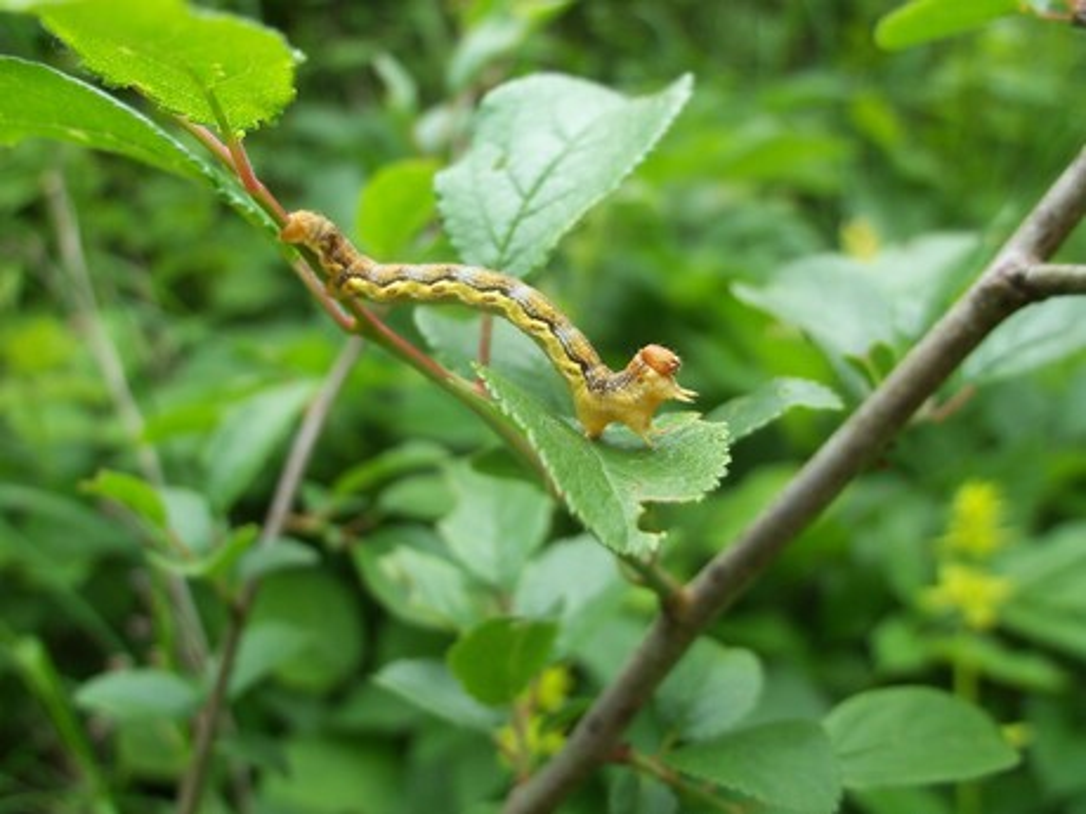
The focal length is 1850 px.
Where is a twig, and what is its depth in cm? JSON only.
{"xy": [116, 392], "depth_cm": 24.6}
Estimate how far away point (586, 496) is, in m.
0.112
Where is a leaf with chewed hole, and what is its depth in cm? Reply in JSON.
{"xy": [619, 465], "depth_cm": 11.7}
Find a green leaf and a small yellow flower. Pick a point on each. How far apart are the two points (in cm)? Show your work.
Green leaf: at (546, 163), depth ≈ 13.7 cm
Small yellow flower: at (969, 595), depth ≈ 21.7 cm
Offset across the image ≈ 6.4 cm
Depth offset = 21.7 - 13.7 = 8.0 cm
Total distance = sqrt(offset across the image^2 + depth offset^2) = sqrt(6.4^2 + 8.0^2) = 10.2 cm
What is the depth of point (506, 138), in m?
0.140
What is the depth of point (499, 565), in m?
0.160
